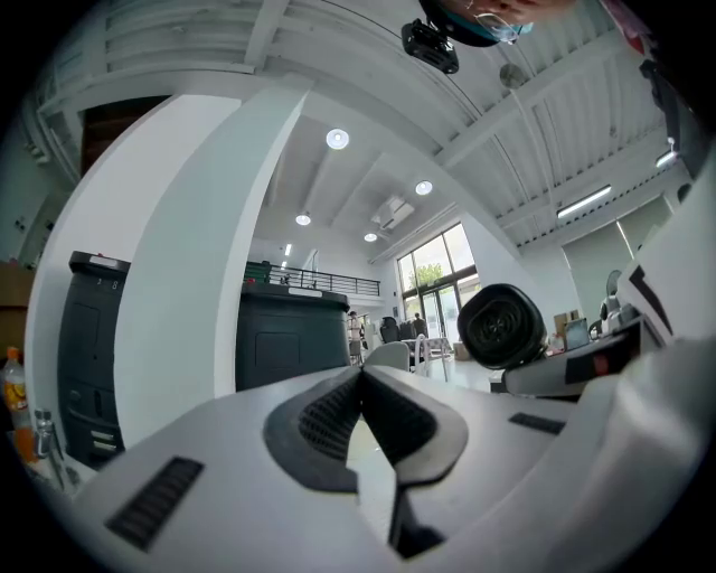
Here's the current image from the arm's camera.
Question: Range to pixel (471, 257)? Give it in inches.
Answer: 171.0

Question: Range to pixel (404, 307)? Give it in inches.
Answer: 248.0

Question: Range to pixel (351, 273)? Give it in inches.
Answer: 253.5

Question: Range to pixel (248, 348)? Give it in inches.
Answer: 18.5

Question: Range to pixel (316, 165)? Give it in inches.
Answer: 157.6

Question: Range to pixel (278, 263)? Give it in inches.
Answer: 212.5

